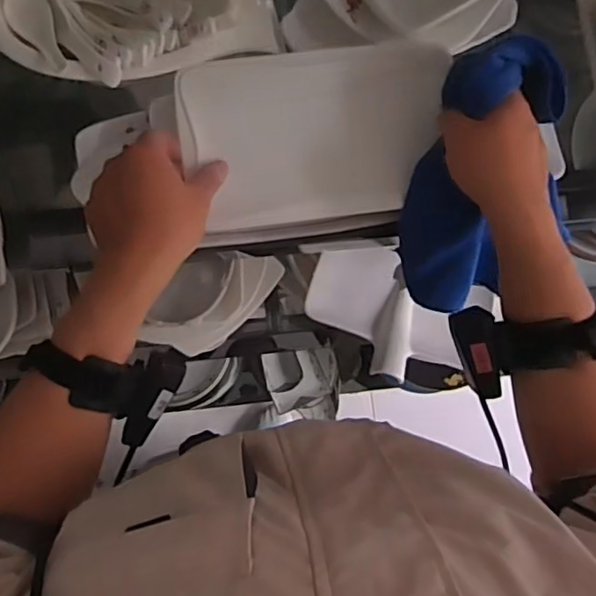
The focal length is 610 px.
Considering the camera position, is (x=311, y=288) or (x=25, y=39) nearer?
(x=25, y=39)

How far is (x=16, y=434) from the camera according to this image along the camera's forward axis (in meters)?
0.439

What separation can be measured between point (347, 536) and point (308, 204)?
37.1 cm

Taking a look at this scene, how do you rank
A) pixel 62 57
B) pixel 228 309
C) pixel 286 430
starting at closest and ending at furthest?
pixel 286 430, pixel 62 57, pixel 228 309

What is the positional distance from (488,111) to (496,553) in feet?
1.095

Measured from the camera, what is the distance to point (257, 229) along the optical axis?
0.595 meters

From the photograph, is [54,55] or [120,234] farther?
[54,55]

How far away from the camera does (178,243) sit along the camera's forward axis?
458 millimetres

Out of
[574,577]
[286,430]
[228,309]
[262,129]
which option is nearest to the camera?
[574,577]

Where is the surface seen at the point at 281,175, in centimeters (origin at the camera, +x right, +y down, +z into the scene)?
(-1.6, -11.8, 58.6)

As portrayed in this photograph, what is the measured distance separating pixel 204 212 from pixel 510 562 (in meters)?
0.319

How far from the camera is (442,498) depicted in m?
0.327

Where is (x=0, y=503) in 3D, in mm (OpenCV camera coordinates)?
(-204, 141, 418)

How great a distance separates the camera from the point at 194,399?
1.257 metres

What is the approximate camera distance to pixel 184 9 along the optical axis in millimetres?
522

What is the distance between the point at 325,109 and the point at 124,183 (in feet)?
0.705

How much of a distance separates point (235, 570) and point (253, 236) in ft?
1.265

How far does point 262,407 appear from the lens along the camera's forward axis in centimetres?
157.0

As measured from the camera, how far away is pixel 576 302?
447 millimetres

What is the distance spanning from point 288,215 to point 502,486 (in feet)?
1.108

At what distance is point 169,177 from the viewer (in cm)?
46.3

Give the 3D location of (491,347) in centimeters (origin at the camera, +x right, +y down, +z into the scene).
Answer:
(15.3, 3.9, 48.0)

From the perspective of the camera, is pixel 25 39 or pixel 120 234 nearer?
pixel 120 234
